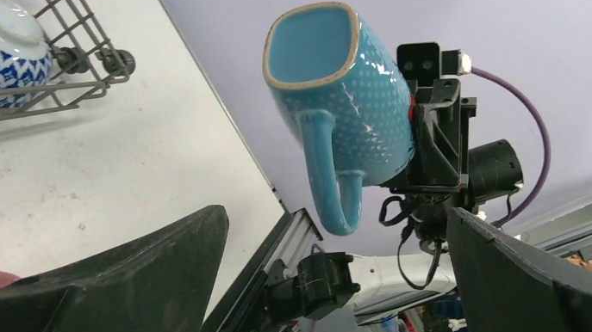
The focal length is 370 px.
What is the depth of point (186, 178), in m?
0.557
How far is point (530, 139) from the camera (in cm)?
81.6
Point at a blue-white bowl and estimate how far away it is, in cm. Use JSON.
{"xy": [12, 54], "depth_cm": 32.0}
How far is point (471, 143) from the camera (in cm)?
83.3
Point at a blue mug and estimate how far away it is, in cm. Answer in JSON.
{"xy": [344, 107], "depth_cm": 17.9}
